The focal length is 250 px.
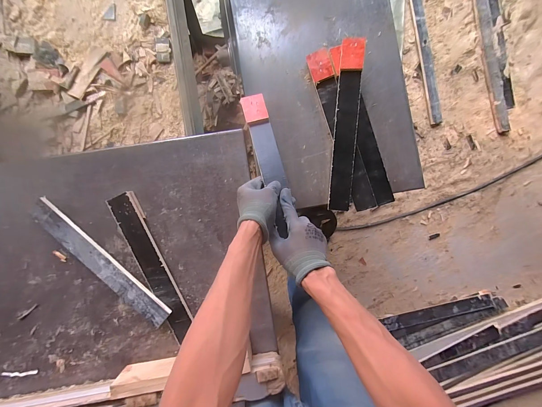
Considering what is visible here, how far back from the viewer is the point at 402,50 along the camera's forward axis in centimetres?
136.8

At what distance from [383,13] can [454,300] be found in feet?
4.756

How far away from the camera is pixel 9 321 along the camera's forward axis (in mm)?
547

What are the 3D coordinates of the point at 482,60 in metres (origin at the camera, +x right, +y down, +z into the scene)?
(1.159, -0.785, 1.366)

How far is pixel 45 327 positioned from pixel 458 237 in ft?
5.800

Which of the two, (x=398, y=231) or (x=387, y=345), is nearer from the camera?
(x=387, y=345)

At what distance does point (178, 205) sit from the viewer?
22.16 inches

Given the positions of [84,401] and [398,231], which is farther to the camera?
[398,231]

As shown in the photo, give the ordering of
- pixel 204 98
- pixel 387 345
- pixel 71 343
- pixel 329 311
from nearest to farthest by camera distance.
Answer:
pixel 387 345 < pixel 329 311 < pixel 71 343 < pixel 204 98

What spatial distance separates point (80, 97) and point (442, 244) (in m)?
1.698

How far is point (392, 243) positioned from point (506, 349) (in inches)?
30.69

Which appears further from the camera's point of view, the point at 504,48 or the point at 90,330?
the point at 504,48

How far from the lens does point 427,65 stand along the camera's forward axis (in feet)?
4.467

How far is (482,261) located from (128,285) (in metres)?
1.767

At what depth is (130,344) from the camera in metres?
0.556

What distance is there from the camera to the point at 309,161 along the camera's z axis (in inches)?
22.92

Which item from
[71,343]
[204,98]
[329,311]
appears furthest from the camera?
[204,98]

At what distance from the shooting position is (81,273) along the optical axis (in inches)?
21.91

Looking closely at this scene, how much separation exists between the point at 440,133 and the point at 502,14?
72.8cm

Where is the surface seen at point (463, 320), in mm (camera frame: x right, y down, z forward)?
(1039, 632, 1346)

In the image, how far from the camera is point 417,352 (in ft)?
4.231

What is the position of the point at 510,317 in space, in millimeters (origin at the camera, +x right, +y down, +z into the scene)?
(1312, 627, 1366)

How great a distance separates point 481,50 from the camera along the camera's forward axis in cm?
136.1
